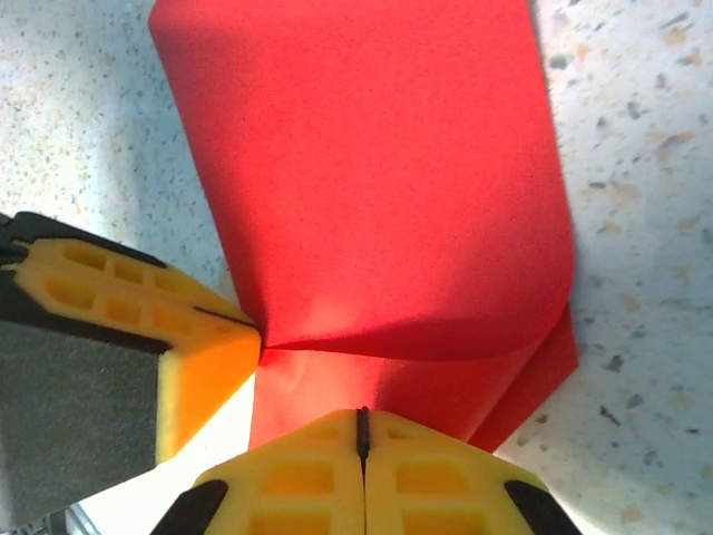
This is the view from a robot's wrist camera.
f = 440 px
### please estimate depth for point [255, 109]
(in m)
About 0.118 m

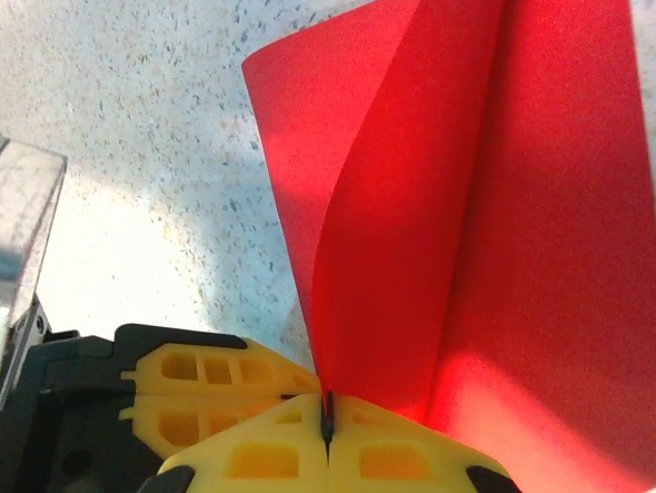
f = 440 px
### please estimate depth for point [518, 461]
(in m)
About 0.099 m

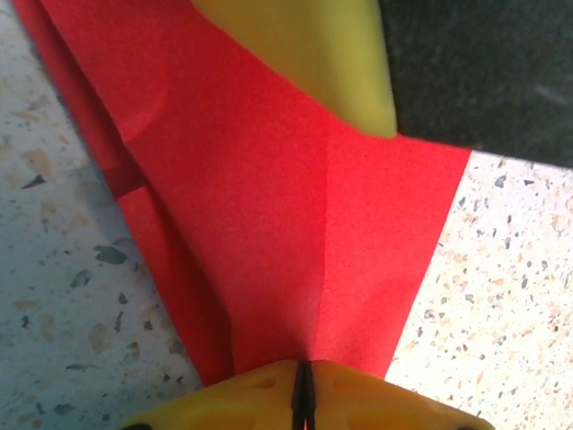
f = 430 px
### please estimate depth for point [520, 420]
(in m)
About 0.137 m

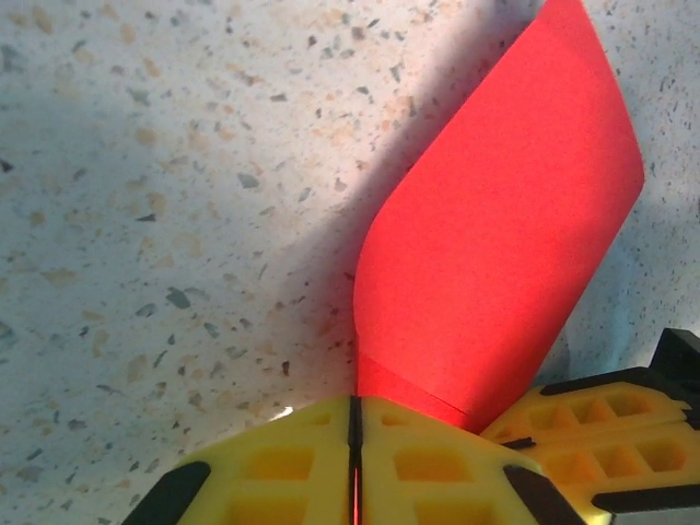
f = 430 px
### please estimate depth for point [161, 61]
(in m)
About 0.073 m

